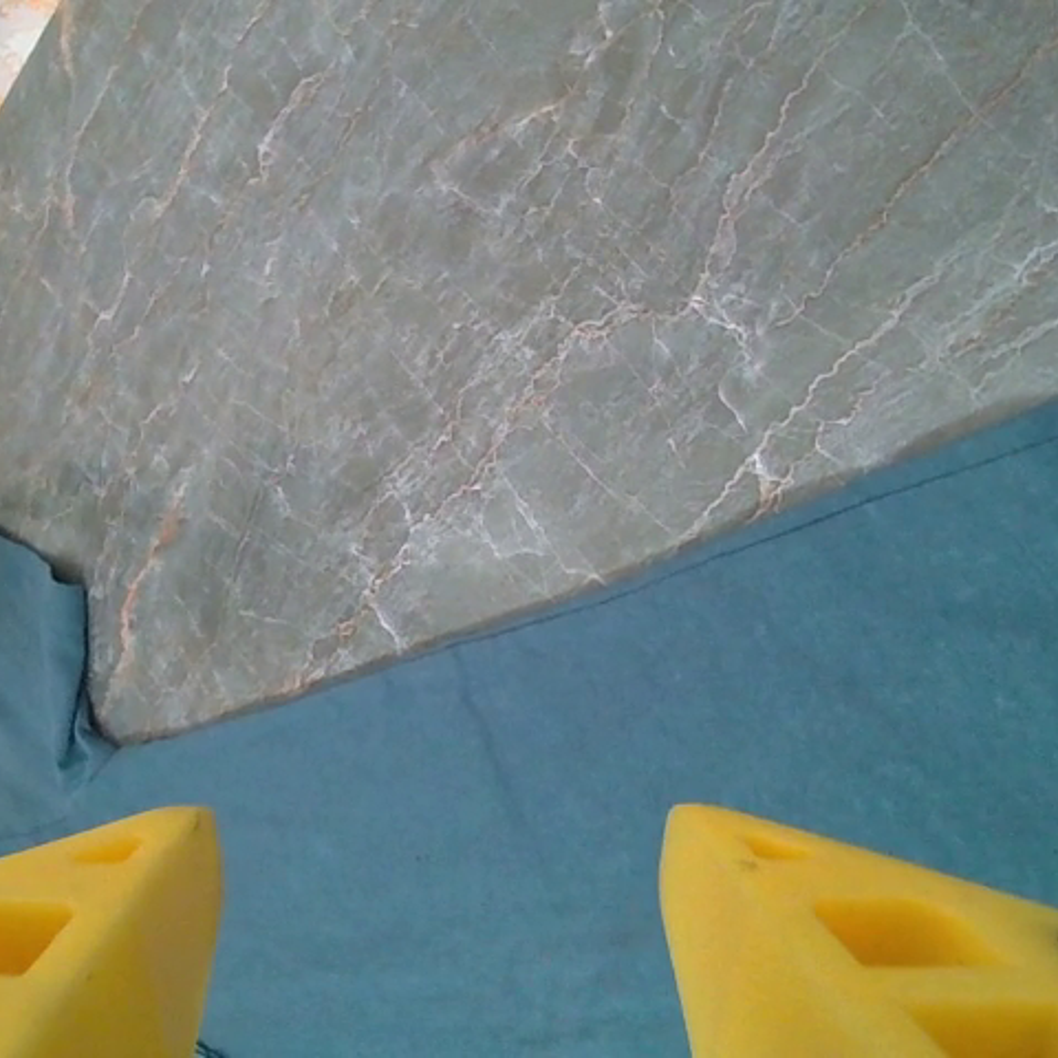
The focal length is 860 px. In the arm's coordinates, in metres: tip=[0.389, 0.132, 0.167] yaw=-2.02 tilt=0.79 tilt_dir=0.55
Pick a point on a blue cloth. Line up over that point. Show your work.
Blue cloth: at (891, 671)
Spot straight below the gripper: (836, 640)
Offset right in the picture ≈ 0.012 m
Offset up in the picture ≈ -0.006 m
Picture right, in the arm's axes = (cos(yaw), sin(yaw)) = (cos(-2.02), sin(-2.02)) = (-0.434, -0.901)
Picture up, in the arm's axes = (-sin(yaw), cos(yaw)) = (0.901, -0.434)
Move = offset right × picture right + offset up × picture up = 0.012 × (-0.434, -0.901) + (-0.006) × (0.901, -0.434) = (-0.011, -0.008) m
Goal = tip + move = (0.389, 0.132) + (-0.011, -0.008) = (0.378, 0.124) m
Distance to move = √((-0.011)² + (-0.008)²) = 0.014 m
Already lined up (within 0.02 m)? 0.014 < 0.02, so yes
